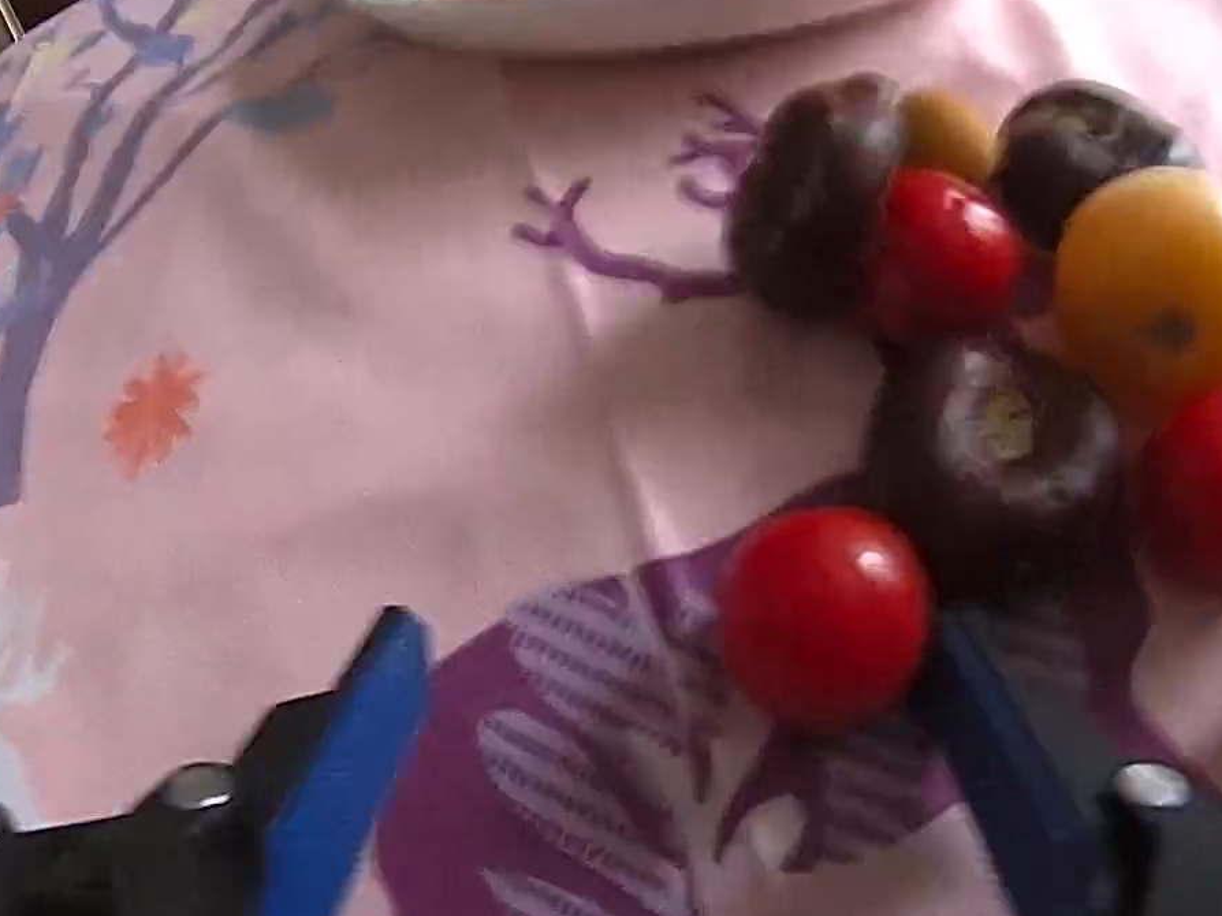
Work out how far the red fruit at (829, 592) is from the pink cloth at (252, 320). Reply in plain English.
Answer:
It comes to 15.1 centimetres.
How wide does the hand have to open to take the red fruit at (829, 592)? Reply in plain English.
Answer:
Something like 2.7 centimetres.
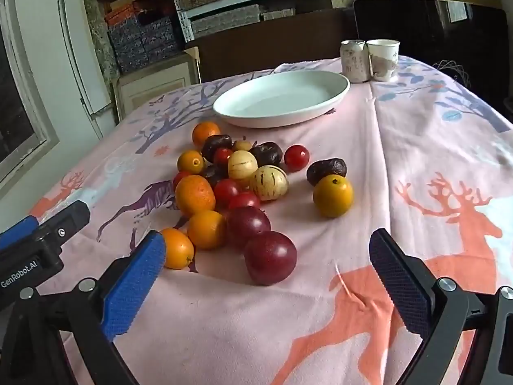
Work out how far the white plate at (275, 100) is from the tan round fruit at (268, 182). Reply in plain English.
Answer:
It comes to 28.4 centimetres.
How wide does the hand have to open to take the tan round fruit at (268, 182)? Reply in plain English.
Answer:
Something like 3.5 centimetres.
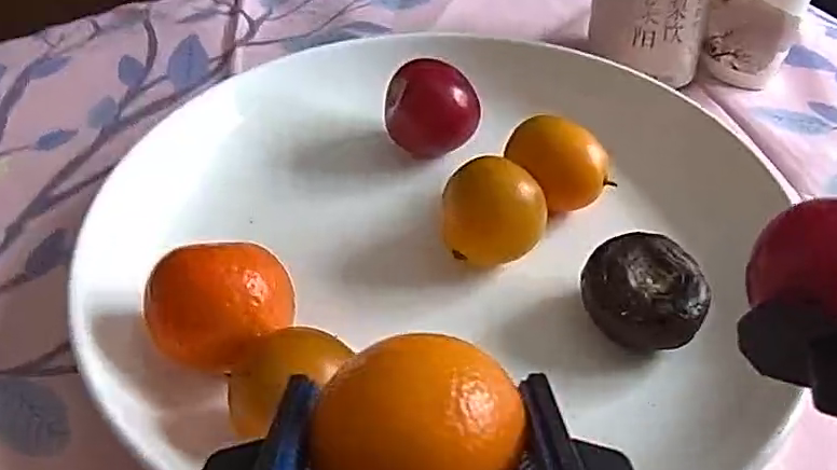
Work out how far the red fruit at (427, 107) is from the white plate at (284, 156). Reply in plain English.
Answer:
It comes to 6.5 centimetres.
